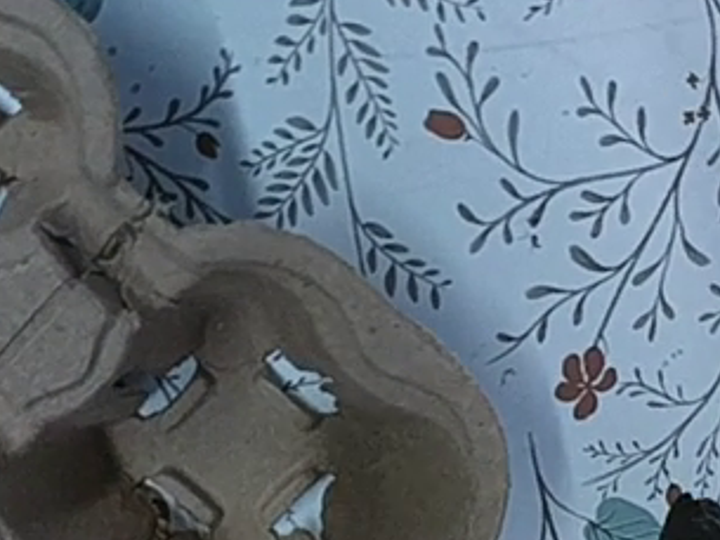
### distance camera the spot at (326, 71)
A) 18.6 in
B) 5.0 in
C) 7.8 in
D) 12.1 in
C)

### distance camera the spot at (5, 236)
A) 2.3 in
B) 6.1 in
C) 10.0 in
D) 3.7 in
B)

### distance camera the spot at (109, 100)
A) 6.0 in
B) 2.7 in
A)

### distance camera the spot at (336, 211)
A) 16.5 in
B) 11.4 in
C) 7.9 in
C)

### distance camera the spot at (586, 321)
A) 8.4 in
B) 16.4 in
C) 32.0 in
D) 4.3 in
A)

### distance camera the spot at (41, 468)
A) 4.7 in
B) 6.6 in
B)

